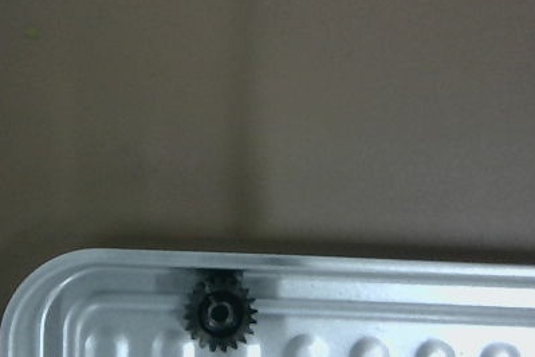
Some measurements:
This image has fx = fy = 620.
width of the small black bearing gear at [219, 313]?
Approximately 2.0 cm.
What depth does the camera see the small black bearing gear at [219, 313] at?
Approximately 18.1 cm.
